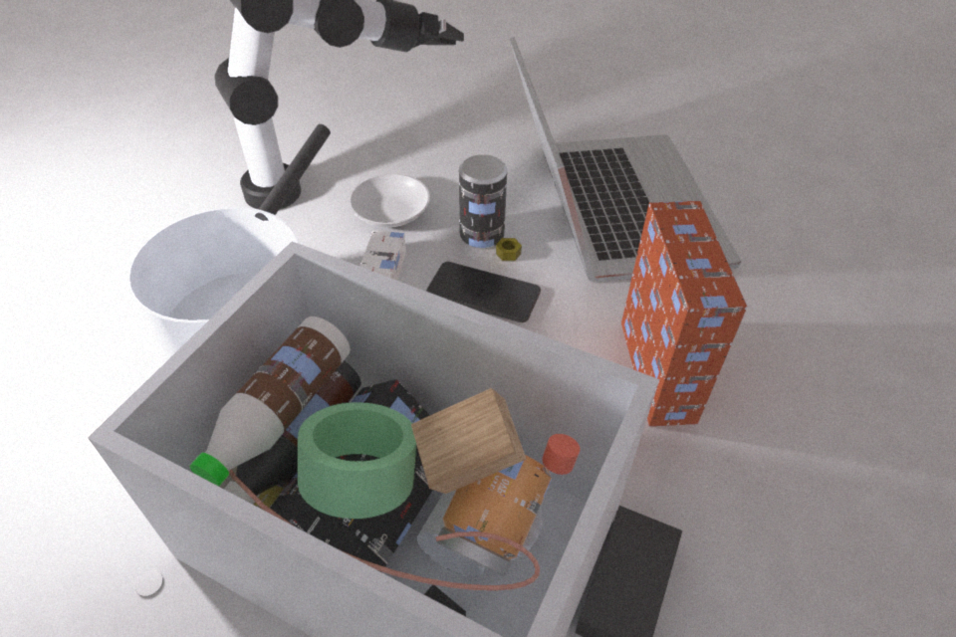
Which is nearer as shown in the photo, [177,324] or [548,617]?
[548,617]

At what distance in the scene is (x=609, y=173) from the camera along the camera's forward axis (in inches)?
44.46

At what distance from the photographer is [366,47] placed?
143.5cm

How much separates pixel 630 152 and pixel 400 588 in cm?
89.0

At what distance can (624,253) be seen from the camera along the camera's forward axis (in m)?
1.002

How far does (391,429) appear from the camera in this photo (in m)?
0.627

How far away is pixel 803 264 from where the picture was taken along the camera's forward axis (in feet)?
3.308

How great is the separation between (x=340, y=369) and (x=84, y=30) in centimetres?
121.7

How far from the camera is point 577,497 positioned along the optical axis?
0.754 meters

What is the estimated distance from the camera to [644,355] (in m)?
0.824

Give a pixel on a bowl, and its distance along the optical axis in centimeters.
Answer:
[389, 199], 109.5 centimeters

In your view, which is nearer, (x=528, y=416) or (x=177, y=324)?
(x=528, y=416)

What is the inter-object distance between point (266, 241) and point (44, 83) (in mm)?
751

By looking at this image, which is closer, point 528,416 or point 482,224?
point 528,416

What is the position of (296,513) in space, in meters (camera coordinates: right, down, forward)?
(-0.158, 0.169, 0.612)

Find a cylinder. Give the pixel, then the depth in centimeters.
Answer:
(561, 454), 60.8 centimeters

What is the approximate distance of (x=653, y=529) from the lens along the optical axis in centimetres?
69.6

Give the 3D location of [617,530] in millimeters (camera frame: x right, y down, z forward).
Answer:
(138, 210, 695)

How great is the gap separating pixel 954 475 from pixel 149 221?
110.8 centimetres
